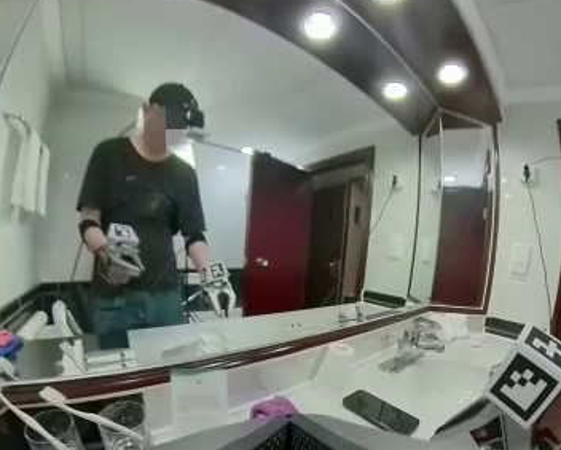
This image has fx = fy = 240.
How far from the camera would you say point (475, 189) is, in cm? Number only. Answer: 114.1
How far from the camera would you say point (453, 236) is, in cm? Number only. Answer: 117.0
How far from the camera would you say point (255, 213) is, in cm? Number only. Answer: 183.0
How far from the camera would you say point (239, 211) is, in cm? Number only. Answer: 243.0
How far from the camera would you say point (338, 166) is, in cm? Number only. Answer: 200.0
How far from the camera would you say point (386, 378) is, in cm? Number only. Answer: 54.5
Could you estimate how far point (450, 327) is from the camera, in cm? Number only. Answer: 88.7
